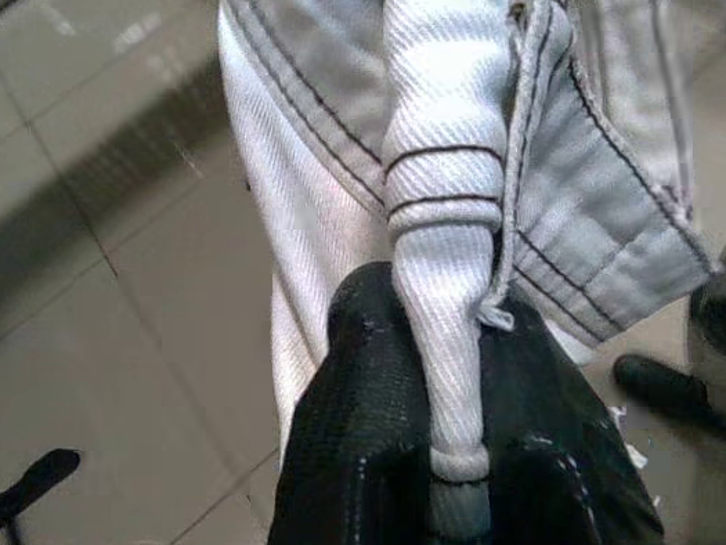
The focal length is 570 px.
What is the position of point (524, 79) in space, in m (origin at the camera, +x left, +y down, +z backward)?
(-0.021, -0.025, -0.070)

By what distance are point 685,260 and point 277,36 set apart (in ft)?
0.312

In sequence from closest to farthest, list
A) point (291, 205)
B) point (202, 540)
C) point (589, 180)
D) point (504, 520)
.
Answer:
point (504, 520) → point (589, 180) → point (291, 205) → point (202, 540)

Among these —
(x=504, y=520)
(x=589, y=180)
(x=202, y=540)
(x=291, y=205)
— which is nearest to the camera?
(x=504, y=520)

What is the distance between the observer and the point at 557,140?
8.6 cm

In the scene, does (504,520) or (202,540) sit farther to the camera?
(202,540)

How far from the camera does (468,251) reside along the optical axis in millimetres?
64

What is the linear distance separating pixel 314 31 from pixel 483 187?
6.6 centimetres

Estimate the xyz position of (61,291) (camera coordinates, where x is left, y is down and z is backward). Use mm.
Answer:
(543, 33, -1031)

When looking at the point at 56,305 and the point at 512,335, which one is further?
the point at 56,305

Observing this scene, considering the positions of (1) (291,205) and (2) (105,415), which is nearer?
(1) (291,205)

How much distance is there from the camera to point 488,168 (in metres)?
0.066

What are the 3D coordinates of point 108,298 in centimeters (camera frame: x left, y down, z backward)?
(44.5, 4.5, -99.8)

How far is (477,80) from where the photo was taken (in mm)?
67

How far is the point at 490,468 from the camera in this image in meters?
0.061

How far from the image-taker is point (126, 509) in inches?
33.20

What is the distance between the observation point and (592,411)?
6.2cm

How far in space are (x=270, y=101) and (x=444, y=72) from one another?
6.8cm

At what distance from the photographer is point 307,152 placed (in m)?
0.122

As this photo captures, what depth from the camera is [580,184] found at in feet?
0.305

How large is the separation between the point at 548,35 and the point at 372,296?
0.041 metres

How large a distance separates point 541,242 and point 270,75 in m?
0.070

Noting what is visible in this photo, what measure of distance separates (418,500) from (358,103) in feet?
0.254
